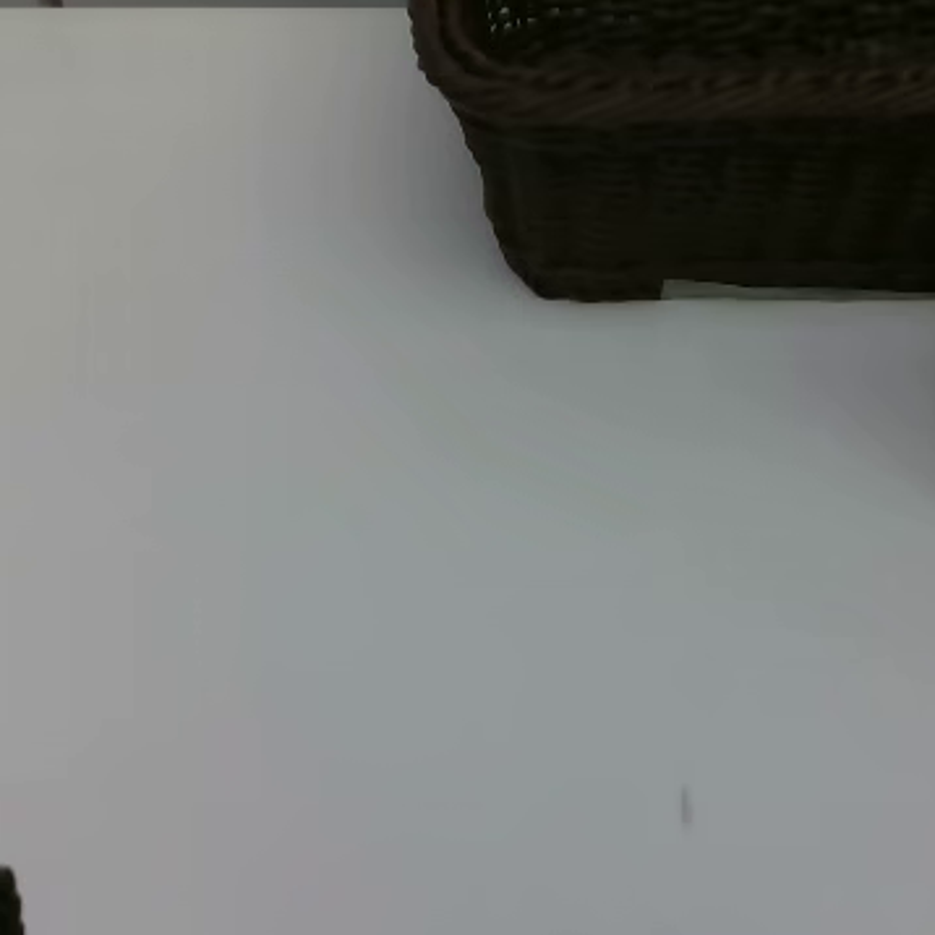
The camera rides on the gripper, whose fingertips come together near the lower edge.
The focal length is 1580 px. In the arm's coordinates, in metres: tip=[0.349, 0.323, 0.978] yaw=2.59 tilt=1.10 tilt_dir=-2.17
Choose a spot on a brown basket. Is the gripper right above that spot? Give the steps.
Brown basket: pixel (766, 84)
Going straight down, the gripper lands: below the picture
Gap right in the picture ~ 0.089 m
Gap up in the picture ~ 0.332 m
Picture right, in the arm's axes = (cos(yaw), sin(yaw)) = (cos(2.59), sin(2.59)) = (-0.852, 0.524)
Picture up, in the arm's axes = (-sin(yaw), cos(yaw)) = (-0.524, -0.852)
Move = gap right * picture right + gap up * picture up = 0.089 * (-0.852, 0.524) + 0.332 * (-0.524, -0.852) = (-0.250, -0.236) m
Target = tip + move = (0.349, 0.323) + (-0.250, -0.236) = (0.099, 0.087) m
Length of the move = sqrt((-0.250)**2 + (-0.236)**2) = 0.344 m
Lined up (within 0.02 m)? 0.344 >= 0.02, so no
